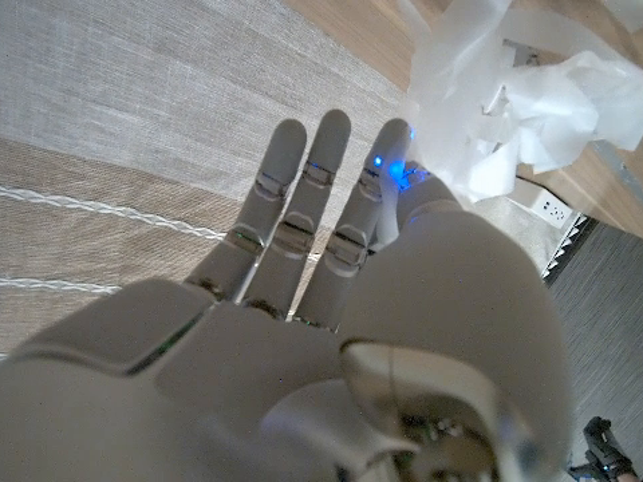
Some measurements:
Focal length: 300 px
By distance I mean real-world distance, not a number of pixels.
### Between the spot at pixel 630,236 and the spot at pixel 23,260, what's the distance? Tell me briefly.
The distance is about 78.7 inches.

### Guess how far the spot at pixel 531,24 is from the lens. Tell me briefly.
5.2 inches or so.

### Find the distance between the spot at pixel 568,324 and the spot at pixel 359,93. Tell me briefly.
Approximately 66.8 inches.

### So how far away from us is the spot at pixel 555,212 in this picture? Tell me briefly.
It's about 23.6 inches away.

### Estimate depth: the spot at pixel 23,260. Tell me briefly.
Close to 15.5 inches.

